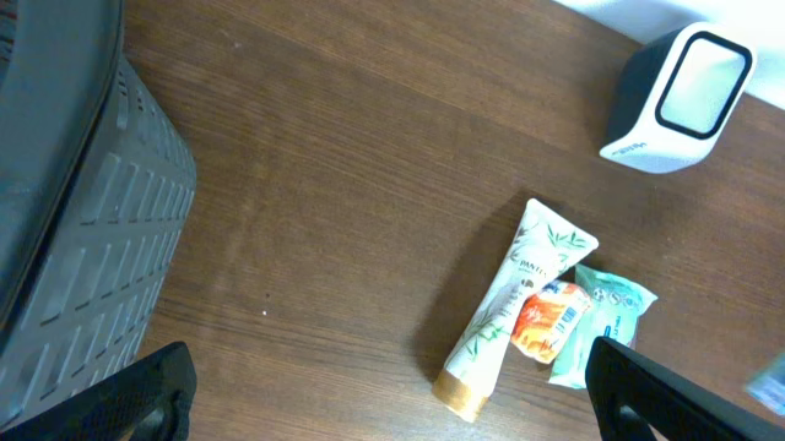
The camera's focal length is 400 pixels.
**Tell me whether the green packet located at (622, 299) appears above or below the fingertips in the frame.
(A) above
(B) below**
A

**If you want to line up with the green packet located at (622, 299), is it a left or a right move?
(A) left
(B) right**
B

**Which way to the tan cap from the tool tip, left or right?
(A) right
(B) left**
A

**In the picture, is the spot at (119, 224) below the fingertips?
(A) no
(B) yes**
A

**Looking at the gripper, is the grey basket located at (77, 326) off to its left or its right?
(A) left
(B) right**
A

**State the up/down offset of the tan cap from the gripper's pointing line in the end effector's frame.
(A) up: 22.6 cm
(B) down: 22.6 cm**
B

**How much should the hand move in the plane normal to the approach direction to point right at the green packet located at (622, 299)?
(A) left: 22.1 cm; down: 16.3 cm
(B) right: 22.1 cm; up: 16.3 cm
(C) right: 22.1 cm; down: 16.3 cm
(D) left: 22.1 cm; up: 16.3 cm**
C

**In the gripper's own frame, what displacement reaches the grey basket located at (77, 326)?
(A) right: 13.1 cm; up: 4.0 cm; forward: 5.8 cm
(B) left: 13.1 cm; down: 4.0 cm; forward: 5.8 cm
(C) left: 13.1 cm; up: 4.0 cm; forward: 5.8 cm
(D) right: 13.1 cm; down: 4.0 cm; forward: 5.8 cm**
B

